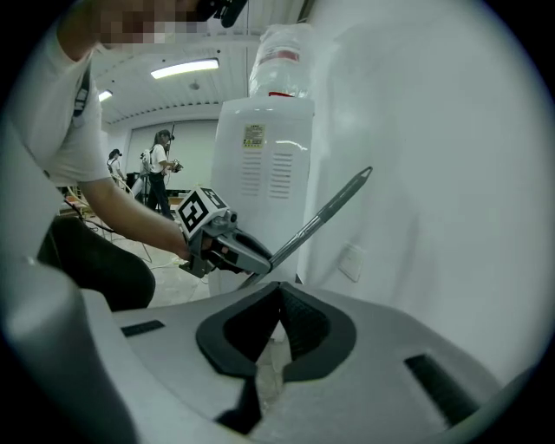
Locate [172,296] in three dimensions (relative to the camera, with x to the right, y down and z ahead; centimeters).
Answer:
(-58.0, 43.0, 52.1)

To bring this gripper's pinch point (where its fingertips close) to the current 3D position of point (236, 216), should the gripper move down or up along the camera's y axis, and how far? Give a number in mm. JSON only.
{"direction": "up", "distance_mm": 52}

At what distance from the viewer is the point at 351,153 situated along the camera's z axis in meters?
0.358

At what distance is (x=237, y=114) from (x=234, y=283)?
1.664 feet

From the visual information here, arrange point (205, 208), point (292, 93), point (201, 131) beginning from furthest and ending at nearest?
1. point (201, 131)
2. point (292, 93)
3. point (205, 208)

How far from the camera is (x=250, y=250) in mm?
206

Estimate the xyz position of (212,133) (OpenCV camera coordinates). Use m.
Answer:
(-1.730, -2.087, 2.783)

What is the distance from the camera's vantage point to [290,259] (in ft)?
1.158

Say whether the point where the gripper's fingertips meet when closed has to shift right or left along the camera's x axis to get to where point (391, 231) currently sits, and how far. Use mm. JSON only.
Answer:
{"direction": "right", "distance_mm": 236}

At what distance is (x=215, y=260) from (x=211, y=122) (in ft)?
12.831

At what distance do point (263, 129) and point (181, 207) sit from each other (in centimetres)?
27.6

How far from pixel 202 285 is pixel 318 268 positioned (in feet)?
2.208

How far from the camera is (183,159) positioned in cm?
273.6

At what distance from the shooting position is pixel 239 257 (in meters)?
0.192

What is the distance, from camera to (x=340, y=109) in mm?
395

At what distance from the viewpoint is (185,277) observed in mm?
696

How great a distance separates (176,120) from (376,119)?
4.328m

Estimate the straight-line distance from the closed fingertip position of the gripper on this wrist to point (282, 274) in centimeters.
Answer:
28.0

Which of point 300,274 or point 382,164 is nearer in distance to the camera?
point 382,164

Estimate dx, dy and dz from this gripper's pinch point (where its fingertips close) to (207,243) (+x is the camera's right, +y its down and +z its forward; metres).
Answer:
(-0.112, -0.009, 0.090)

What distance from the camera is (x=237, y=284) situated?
1.239 ft

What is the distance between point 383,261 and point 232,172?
16.72 inches

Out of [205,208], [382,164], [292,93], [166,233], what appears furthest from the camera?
[292,93]

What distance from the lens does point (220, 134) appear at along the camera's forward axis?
12.73 inches

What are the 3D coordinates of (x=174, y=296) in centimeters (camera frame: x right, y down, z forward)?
(-56.6, 43.0, 52.7)

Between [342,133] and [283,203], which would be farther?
[342,133]
